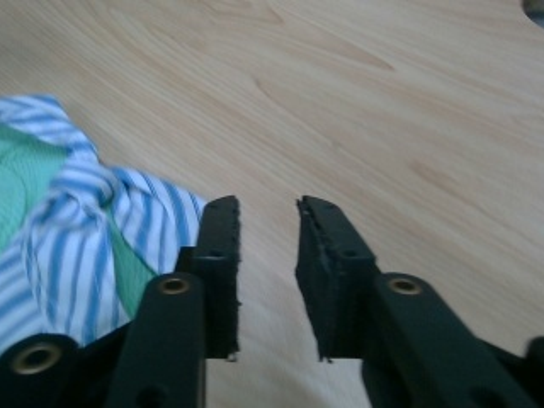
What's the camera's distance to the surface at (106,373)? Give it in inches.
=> 2.3 inches.
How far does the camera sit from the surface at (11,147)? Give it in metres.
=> 0.161 metres.
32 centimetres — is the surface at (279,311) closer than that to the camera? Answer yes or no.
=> Yes.
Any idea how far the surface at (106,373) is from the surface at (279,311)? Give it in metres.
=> 0.088 metres.
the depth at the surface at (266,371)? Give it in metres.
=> 0.131 metres.
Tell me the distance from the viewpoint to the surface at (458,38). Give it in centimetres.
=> 21.9 centimetres.
